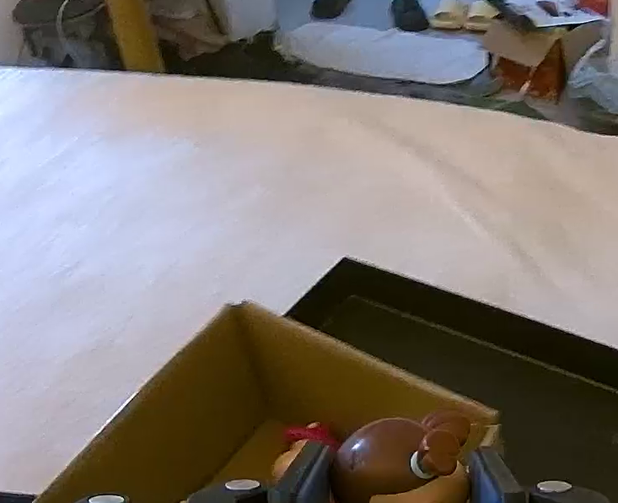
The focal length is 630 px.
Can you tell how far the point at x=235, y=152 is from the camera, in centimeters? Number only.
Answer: 62.8
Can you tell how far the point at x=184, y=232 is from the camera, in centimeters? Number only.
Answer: 54.3
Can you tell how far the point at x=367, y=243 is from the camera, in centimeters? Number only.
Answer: 48.7
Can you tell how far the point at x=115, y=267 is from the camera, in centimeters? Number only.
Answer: 52.4
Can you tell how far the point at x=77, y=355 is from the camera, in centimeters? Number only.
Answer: 44.9
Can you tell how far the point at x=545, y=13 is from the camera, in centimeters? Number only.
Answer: 138.3
